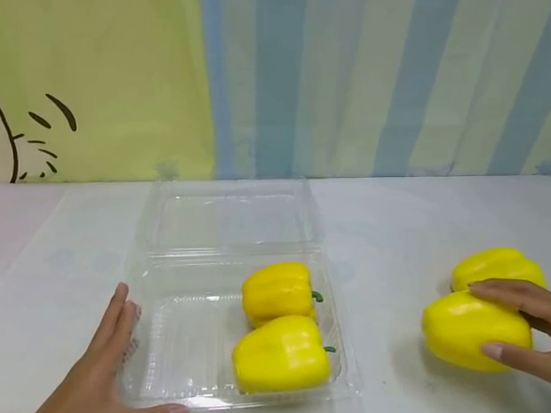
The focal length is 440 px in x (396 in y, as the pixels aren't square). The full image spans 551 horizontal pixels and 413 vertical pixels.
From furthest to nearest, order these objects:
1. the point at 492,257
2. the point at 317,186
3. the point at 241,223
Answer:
the point at 317,186, the point at 241,223, the point at 492,257

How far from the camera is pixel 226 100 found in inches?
22.32

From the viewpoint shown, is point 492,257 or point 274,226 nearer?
point 492,257

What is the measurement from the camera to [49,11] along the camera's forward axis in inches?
18.04

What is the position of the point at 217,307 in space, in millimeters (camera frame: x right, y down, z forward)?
(-67, 126, 518)

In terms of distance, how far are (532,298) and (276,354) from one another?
0.232m

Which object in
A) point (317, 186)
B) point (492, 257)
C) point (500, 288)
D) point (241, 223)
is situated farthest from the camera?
point (317, 186)

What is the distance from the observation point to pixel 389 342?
497 millimetres

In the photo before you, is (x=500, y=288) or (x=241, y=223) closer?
(x=500, y=288)

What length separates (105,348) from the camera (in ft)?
1.301

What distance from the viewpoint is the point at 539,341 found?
427 mm

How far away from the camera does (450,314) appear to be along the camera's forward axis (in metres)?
0.418

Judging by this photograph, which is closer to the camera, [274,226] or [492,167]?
[274,226]

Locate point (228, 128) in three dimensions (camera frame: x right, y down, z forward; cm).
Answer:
(-6.6, -12.2, 60.4)

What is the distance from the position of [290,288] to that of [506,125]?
444 millimetres

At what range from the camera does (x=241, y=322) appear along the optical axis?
508 millimetres

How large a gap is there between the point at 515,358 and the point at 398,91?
369 millimetres

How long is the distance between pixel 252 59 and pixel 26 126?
12.41 inches

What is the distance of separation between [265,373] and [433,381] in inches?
7.15

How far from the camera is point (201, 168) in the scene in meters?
0.659

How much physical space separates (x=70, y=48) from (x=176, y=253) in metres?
0.304

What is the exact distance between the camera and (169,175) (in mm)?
667

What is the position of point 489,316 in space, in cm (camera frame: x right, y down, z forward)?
(19.0, 10.6, 40.4)
